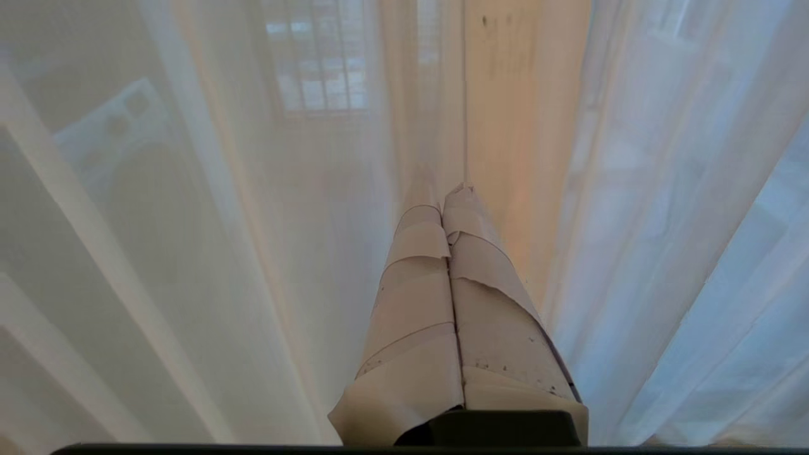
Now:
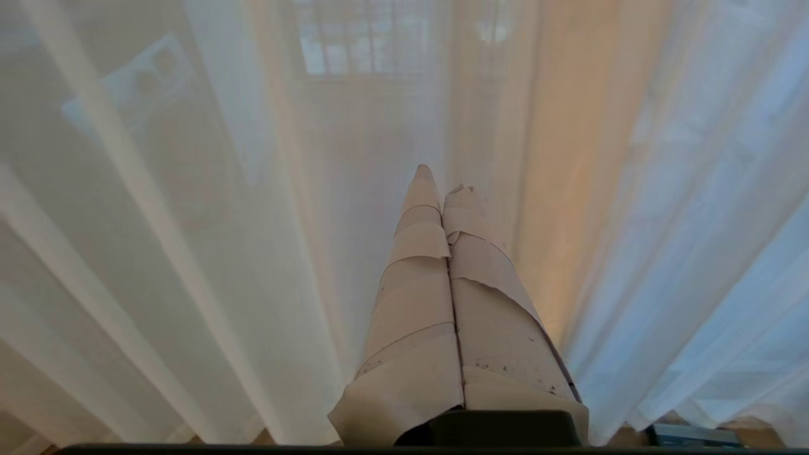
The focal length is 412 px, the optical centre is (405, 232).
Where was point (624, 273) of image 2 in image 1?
[589, 297]
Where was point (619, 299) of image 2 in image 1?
[587, 323]
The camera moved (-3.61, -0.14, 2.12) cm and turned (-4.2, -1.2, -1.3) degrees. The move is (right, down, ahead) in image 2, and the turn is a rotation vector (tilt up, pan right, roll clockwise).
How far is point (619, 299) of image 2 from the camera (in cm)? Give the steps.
Same point in image 1: (587, 323)
Lens distortion: small
With the camera's turn undone = (587, 323) rotated by (4.2, 1.2, 1.3) degrees = (593, 297)
Parallax in x = 593 − 619 = -26 px
Pixels from centre = 593 − 405 = 188 px
Depth = (focal length × move right − pixels from centre × move ahead) / parallax = (412 × (-3.61) − 188 × 2.12) / (-26) = (-1487.32 − 398.56) / (-26) = -1885.88 / (-26) = 72.5 cm
